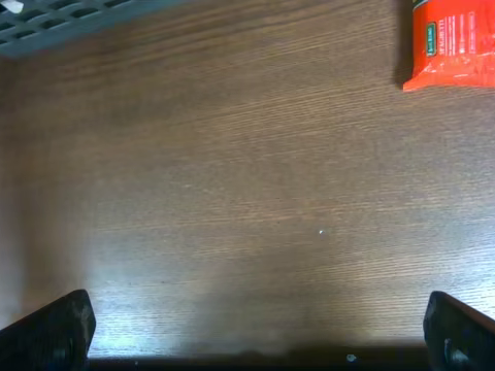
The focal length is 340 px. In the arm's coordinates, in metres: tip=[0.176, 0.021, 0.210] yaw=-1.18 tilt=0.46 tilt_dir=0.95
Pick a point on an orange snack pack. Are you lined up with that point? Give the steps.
Orange snack pack: at (476, 37)
Spot straight below the gripper: (322, 212)
Error right in the image ≈ 0.110 m
Error up in the image ≈ 0.136 m
Image right, in the arm's axes = (cos(yaw), sin(yaw)) = (cos(-1.18), sin(-1.18)) = (0.381, -0.925)
Image up, in the arm's axes = (-sin(yaw), cos(yaw)) = (0.925, 0.381)
Move = error right × image right + error up × image up = 0.110 × (0.381, -0.925) + 0.136 × (0.925, 0.381) = (0.168, -0.050) m
Target = tip + move = (0.176, 0.021) + (0.168, -0.050) = (0.344, -0.029) m
Distance to move = √(0.168² + (-0.050)²) = 0.175 m
Lined up (within 0.02 m)? 0.175 ≥ 0.02, so no
